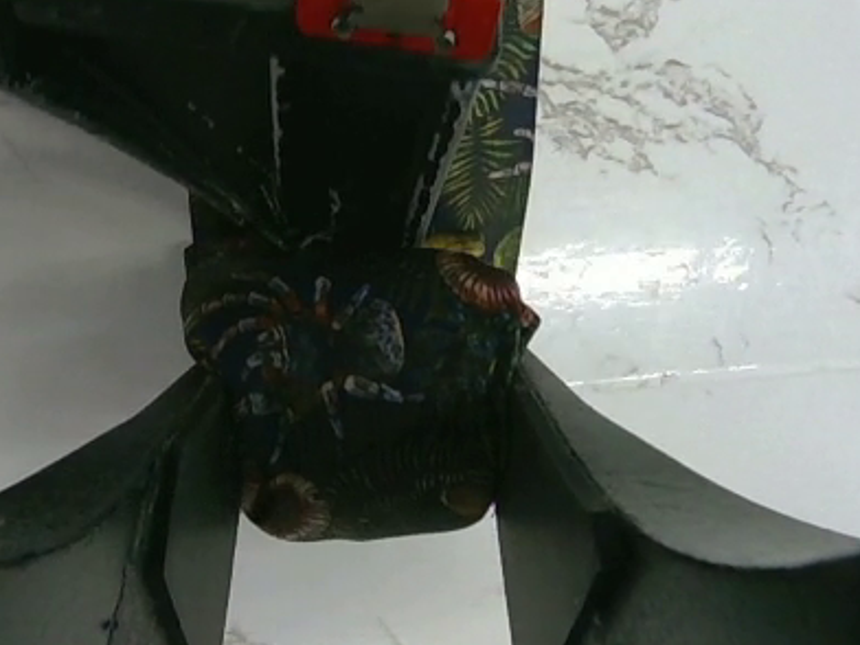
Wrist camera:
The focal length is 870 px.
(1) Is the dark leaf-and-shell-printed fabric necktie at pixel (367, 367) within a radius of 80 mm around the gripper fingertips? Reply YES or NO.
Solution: YES
